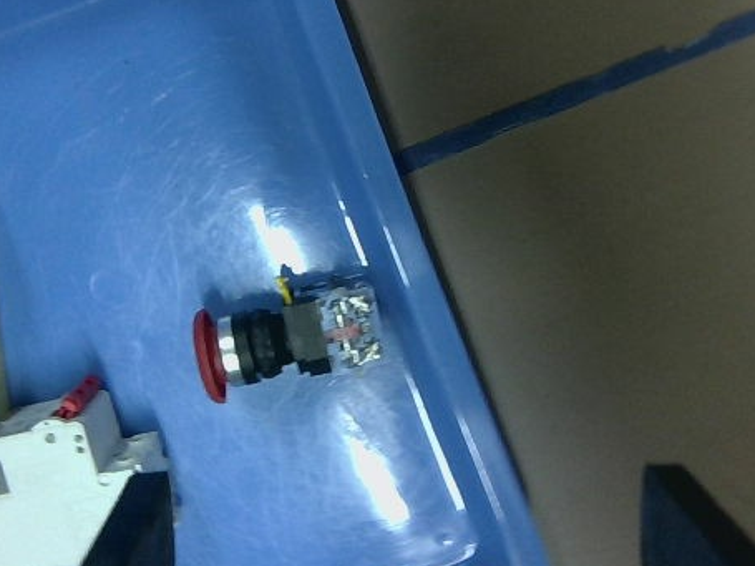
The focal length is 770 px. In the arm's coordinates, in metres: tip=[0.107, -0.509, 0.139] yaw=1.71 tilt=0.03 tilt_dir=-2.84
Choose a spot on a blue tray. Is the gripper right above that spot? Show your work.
Blue tray: pixel (140, 65)
Where the gripper would land: (378, 331)
Error right in the picture ≈ -0.090 m
Error up in the picture ≈ 0.101 m
Picture right, in the arm's axes = (cos(yaw), sin(yaw)) = (cos(1.71), sin(1.71)) = (-0.139, 0.990)
Picture up, in the arm's axes = (-sin(yaw), cos(yaw)) = (-0.990, -0.139)
Move = error right × picture right + error up × picture up = -0.090 × (-0.139, 0.990) + 0.101 × (-0.990, -0.139) = (-0.087, -0.103) m
Goal = tip + move = (0.107, -0.509) + (-0.087, -0.103) = (0.020, -0.612) m
Length of the move = √((-0.087)² + (-0.103)²) = 0.135 m
Lined up (within 0.02 m)? 0.135 ≥ 0.02, so no
